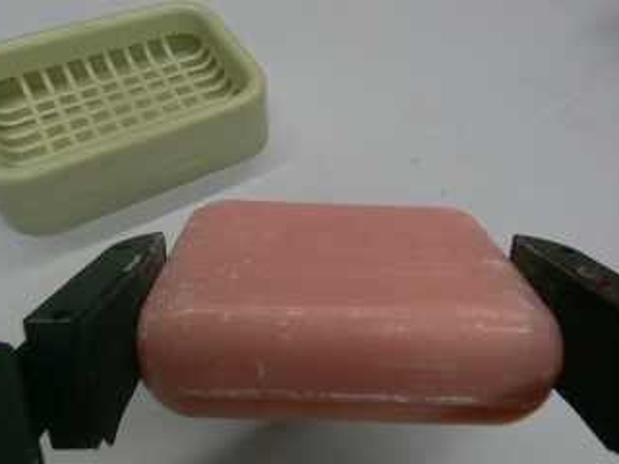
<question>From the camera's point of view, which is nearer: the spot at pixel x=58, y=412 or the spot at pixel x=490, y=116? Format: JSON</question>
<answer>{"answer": "spot at pixel x=58, y=412"}</answer>
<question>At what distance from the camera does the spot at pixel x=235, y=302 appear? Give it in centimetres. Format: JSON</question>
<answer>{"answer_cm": 6.7}</answer>
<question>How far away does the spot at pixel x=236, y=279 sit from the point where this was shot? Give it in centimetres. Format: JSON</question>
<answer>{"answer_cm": 7.3}</answer>
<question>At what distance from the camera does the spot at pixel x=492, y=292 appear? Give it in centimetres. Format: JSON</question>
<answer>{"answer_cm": 7.3}</answer>
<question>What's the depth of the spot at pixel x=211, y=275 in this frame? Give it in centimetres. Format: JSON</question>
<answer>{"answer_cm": 7.3}</answer>
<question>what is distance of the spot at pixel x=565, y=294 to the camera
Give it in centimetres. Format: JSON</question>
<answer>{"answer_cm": 7.7}</answer>
